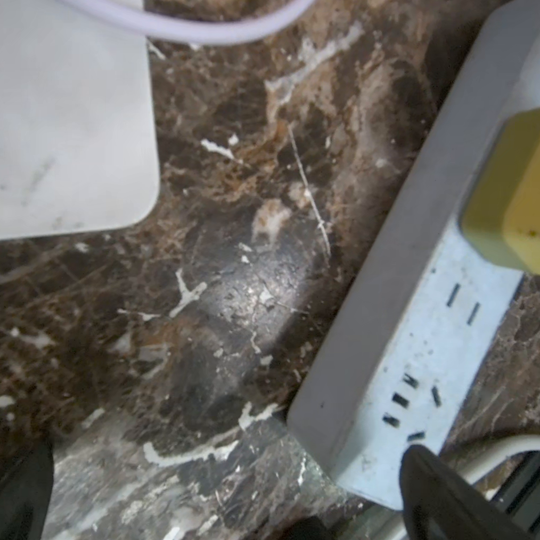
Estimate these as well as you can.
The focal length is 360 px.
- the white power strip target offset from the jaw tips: right 56 mm, up 19 mm, forward 24 mm
